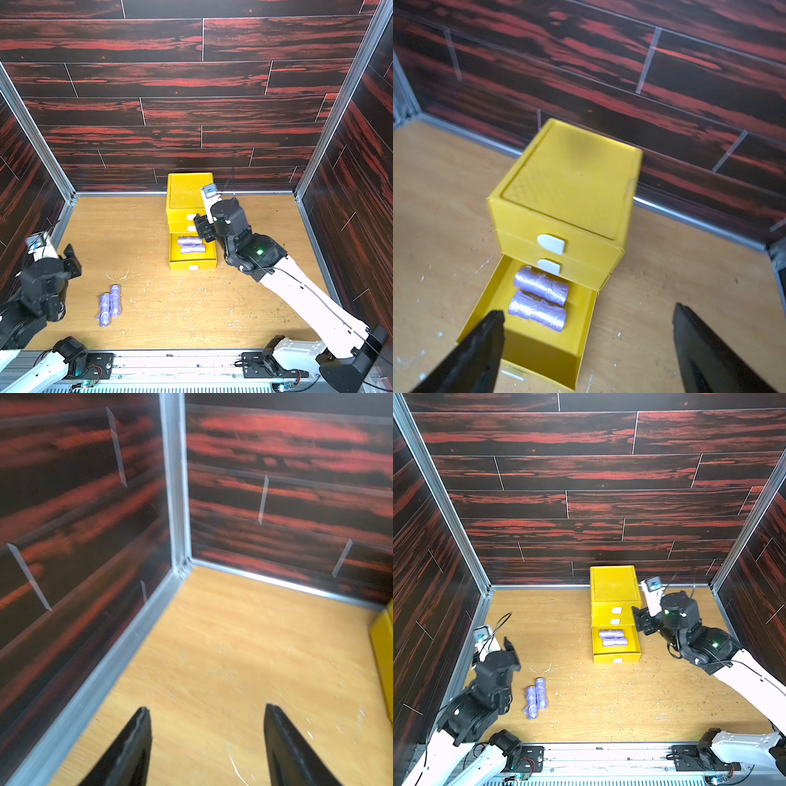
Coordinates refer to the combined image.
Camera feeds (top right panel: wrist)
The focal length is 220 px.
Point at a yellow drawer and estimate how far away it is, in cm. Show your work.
Pixel: (568, 184)
Edge pixels: (494, 229), (612, 272)
Size in the image = √((612 − 494)² + (272 − 229)²) = 126 px
Physical size ≈ 18.6 cm
Distance = focal length × physical size ÷ size in the image = 220 × 18.6 ÷ 126 = 32.5 cm
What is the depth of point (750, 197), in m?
0.540
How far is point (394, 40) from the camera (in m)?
0.575
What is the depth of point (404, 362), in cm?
34.3
